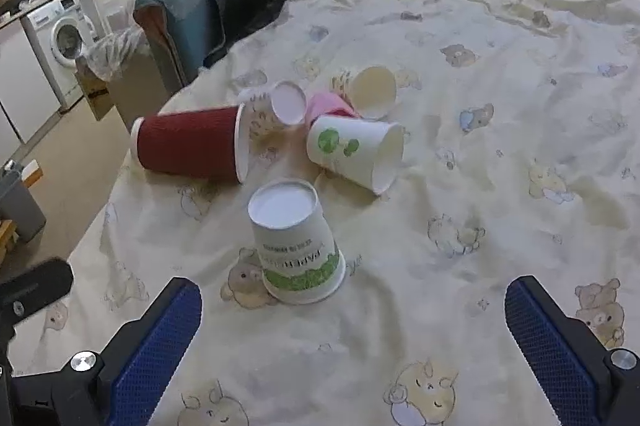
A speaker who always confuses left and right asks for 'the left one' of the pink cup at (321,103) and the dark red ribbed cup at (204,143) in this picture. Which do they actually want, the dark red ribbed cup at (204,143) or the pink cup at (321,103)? the pink cup
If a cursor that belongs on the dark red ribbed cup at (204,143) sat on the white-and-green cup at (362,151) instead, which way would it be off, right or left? right
